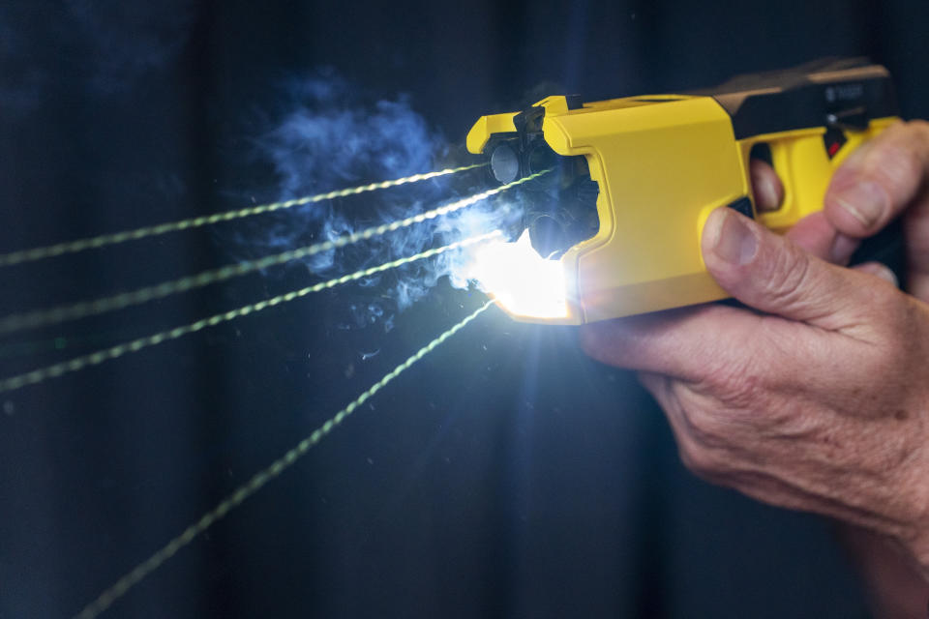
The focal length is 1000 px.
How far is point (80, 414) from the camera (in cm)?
36.9
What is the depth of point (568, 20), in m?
0.456
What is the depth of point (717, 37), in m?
0.491
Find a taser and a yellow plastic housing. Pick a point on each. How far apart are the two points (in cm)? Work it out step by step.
Taser: pixel (662, 182), depth ≈ 34.8 cm
Yellow plastic housing: pixel (665, 193), depth ≈ 34.9 cm
Offset across the image ≈ 0.4 cm
Depth offset = 34.9 − 34.8 = 0.1 cm
Distance = √(offset across the image² + depth offset²) = √(0.4² + 0.1²) = 0.4 cm
